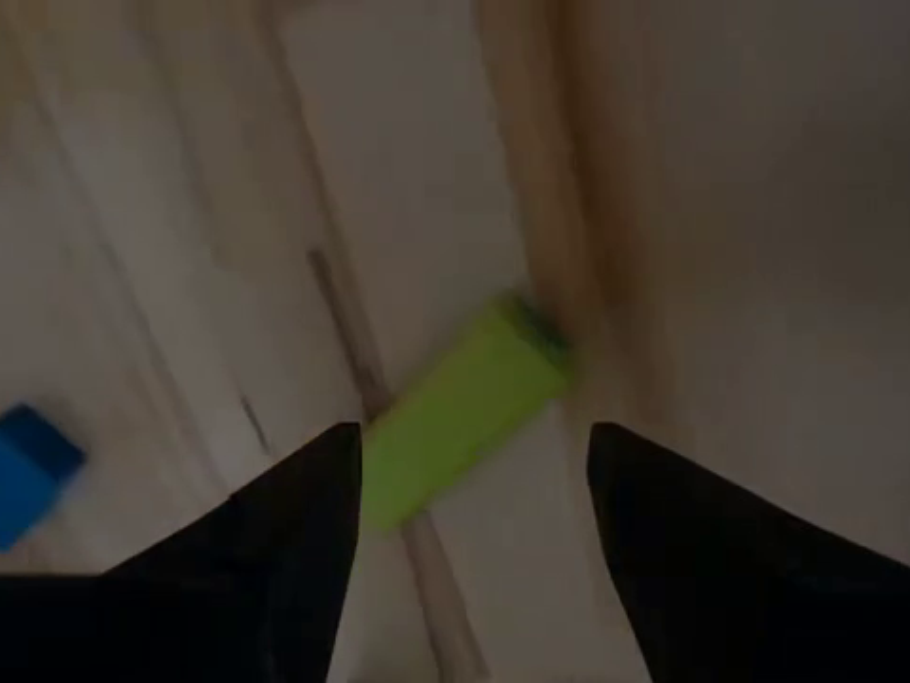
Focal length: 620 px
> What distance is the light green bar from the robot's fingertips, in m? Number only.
0.031
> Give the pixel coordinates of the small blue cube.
(12,477)
